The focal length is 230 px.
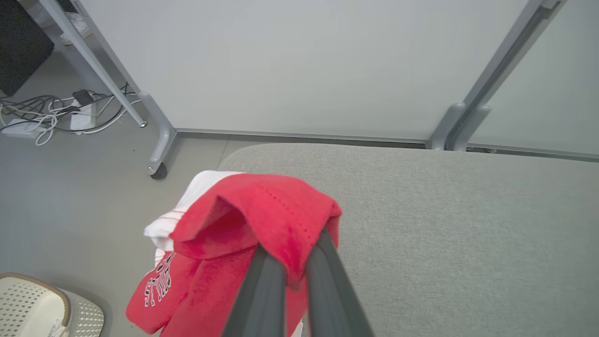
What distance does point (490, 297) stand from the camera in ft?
0.867

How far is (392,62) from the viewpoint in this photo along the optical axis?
56.1 cm

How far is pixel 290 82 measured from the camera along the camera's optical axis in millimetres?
640

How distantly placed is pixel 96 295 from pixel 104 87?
102.9 cm

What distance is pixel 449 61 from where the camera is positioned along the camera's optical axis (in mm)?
540

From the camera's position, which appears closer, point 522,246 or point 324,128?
point 522,246

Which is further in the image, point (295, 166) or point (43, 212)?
point (43, 212)

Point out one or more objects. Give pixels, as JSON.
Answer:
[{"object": "garment", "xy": [271, 210]}]

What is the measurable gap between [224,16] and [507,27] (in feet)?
2.025

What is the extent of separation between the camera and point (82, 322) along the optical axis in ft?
1.738

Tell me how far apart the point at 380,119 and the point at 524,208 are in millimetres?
468

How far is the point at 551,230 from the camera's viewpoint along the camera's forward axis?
302 mm

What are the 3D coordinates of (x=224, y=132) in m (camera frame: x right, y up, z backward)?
(-0.281, 0.175, -0.859)

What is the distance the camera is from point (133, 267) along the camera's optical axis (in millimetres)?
705

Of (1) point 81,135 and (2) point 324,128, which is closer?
(2) point 324,128

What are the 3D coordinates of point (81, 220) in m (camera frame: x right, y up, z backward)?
(-0.782, -0.151, -0.792)

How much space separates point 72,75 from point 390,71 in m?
1.657

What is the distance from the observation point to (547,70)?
521 mm
